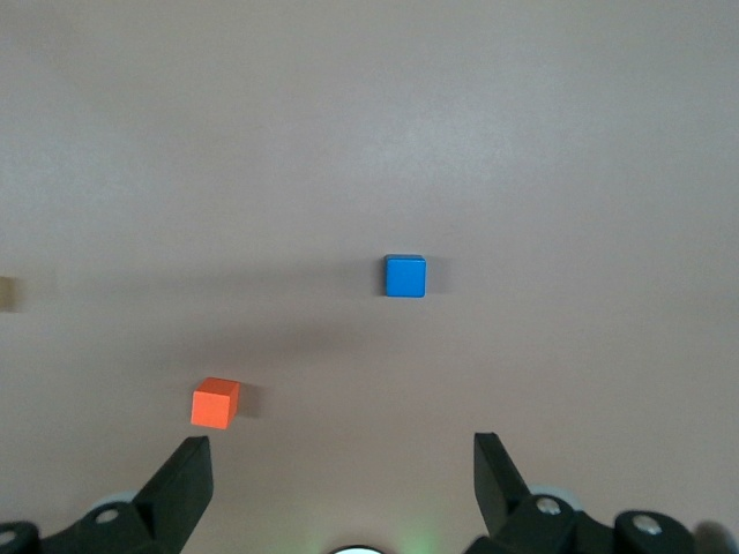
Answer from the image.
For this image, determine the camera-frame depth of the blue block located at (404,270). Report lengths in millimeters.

about 569 millimeters

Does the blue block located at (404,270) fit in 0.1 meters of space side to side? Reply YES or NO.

YES

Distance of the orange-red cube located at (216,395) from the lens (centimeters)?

about 60.2 centimeters

